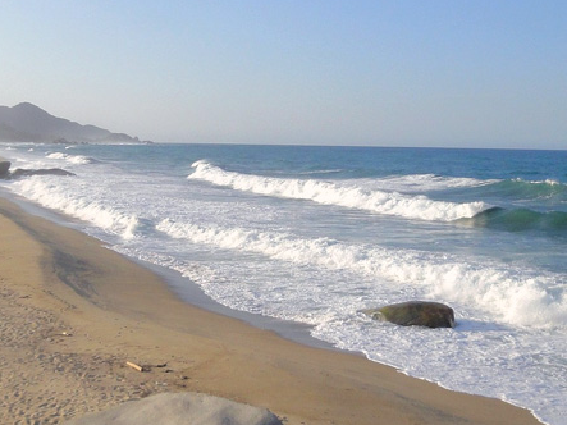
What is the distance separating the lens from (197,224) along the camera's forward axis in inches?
820

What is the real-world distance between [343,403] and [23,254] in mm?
9298

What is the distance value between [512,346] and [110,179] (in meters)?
36.1

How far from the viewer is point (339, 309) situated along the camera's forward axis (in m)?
11.6

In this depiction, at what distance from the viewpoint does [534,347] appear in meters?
10.0

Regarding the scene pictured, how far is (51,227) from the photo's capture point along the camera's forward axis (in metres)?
20.0

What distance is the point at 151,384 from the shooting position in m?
6.97

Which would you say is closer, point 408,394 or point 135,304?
point 408,394

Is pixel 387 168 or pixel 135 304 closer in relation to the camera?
pixel 135 304

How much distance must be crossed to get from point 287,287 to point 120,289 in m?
3.16

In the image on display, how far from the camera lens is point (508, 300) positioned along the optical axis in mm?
12095

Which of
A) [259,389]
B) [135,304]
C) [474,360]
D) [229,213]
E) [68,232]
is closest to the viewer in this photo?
[259,389]

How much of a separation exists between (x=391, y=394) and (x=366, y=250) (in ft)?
28.8

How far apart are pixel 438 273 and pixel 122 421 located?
941cm

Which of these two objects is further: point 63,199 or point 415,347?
point 63,199

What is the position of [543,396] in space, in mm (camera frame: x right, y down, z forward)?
(2906, 2076, 8046)

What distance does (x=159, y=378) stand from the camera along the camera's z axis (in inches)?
284

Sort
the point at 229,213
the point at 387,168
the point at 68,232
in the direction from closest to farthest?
the point at 68,232, the point at 229,213, the point at 387,168

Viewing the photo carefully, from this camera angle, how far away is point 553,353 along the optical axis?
9760 millimetres

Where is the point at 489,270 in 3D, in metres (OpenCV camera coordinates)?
(4.04, 1.15, 13.98)

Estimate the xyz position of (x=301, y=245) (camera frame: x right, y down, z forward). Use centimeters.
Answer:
(40, 80, 1686)

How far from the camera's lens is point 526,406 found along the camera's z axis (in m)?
7.71

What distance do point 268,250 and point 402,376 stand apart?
8822 millimetres
